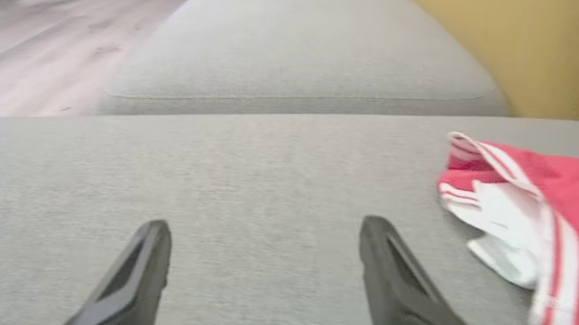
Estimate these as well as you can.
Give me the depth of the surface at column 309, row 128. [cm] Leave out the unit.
40.1
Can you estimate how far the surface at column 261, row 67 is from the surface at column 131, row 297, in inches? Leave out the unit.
22.8
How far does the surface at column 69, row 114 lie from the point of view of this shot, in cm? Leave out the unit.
142.1
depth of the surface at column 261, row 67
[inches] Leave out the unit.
25.2
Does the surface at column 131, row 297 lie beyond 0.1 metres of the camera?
no
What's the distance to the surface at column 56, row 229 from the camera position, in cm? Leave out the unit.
26.0
